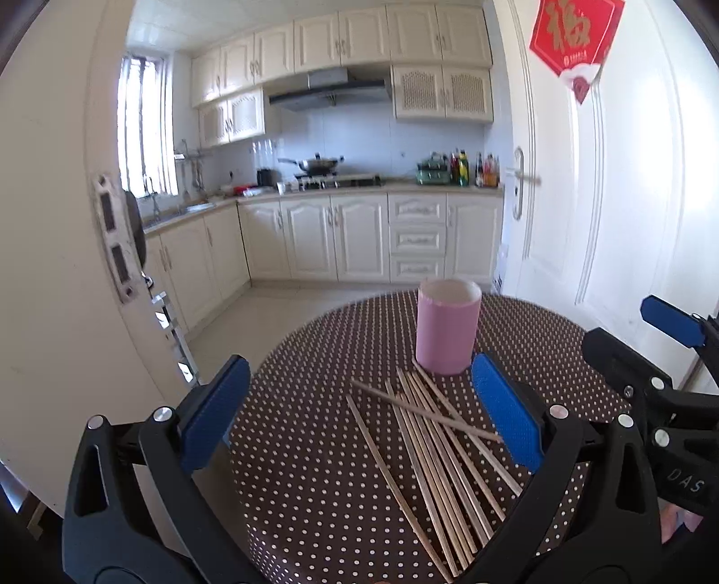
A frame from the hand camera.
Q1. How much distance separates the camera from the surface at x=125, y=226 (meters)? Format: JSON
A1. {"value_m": 0.216}

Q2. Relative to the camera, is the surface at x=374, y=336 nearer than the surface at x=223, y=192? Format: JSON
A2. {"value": true}

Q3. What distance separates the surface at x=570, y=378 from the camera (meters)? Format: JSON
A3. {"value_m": 0.283}

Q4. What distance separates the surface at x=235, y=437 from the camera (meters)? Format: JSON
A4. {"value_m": 0.251}

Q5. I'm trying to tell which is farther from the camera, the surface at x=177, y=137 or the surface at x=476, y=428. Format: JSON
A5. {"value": "surface at x=177, y=137"}

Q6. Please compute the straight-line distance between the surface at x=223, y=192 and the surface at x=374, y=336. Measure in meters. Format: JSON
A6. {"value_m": 2.590}

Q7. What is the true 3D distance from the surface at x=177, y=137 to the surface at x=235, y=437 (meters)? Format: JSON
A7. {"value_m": 2.554}

